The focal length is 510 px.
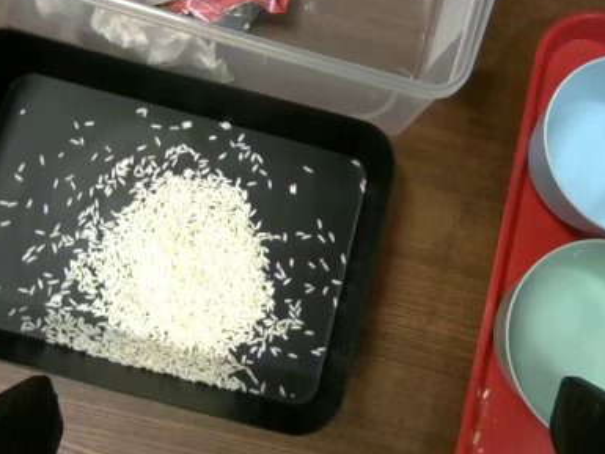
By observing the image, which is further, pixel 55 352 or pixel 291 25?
pixel 291 25

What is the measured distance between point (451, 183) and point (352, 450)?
0.188 metres

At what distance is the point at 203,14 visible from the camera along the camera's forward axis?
1.124 ft

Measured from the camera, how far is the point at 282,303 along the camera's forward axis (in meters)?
0.328

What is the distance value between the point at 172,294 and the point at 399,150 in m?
0.181

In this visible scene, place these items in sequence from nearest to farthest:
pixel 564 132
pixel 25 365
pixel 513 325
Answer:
pixel 25 365 → pixel 513 325 → pixel 564 132

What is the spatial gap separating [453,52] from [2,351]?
1.045ft

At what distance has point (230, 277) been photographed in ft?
1.081

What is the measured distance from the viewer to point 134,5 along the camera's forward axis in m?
0.262

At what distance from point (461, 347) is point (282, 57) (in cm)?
21.4

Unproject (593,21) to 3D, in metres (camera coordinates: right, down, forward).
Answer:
(0.212, -0.150, 0.364)

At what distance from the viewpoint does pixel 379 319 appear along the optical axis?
33.3cm

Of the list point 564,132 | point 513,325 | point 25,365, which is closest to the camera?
point 25,365

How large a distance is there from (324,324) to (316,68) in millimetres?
160

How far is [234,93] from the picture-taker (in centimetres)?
31.9

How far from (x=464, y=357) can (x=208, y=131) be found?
8.91 inches

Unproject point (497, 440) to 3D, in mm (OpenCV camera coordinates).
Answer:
(124, 136, 322)

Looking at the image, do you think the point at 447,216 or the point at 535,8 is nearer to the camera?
the point at 447,216

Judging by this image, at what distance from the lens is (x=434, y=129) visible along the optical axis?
35.9 centimetres

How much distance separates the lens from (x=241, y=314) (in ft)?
1.069

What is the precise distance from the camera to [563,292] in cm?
33.7

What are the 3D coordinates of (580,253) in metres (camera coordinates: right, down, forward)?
(0.177, 0.017, 0.319)

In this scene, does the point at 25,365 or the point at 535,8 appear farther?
the point at 535,8
